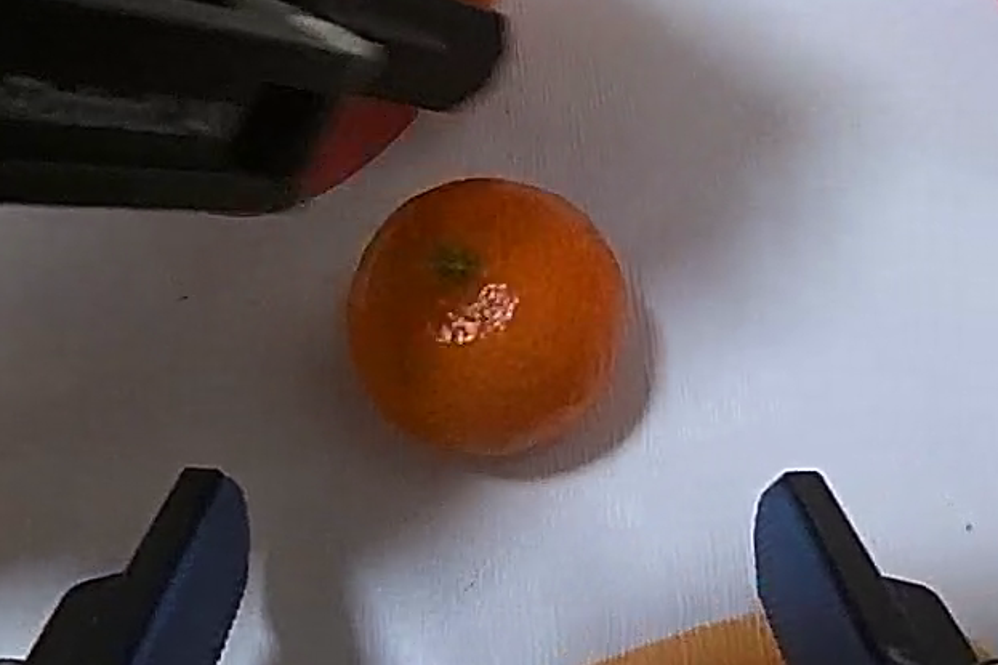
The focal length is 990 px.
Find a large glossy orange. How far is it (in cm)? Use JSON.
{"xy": [486, 303], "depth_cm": 11.8}
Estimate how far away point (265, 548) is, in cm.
13.6
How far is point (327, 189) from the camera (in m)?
0.168
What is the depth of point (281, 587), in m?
0.133
